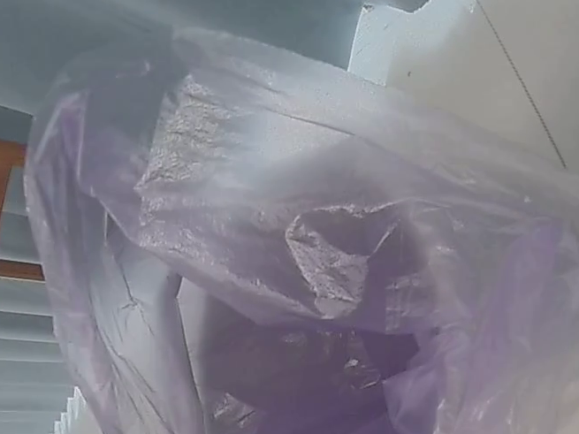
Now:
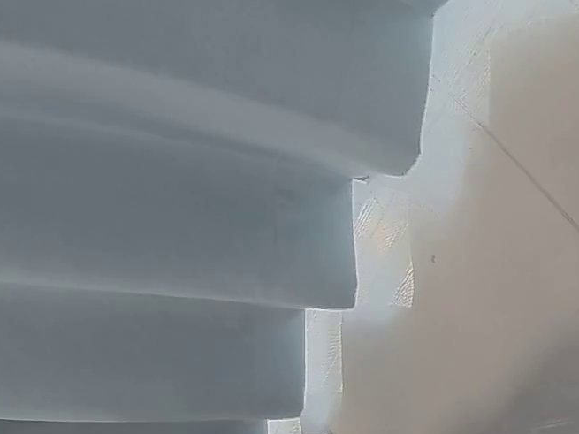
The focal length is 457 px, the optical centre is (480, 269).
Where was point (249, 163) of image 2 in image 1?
out of view
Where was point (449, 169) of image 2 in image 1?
[442, 18]
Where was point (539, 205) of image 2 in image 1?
[498, 56]
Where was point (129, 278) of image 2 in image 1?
[190, 16]
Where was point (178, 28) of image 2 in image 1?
out of view
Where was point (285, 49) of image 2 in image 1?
out of view
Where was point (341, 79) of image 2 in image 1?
out of view
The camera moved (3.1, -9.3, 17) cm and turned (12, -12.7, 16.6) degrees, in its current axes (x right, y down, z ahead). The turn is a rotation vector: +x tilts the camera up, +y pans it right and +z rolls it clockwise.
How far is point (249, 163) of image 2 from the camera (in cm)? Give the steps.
Same point in image 1: out of view, so can't triangulate
Depth: about 38.0 cm
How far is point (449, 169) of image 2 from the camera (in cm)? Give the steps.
Same point in image 1: (442, 18)
Lens distortion: too large to triangulate
Depth: about 38.8 cm
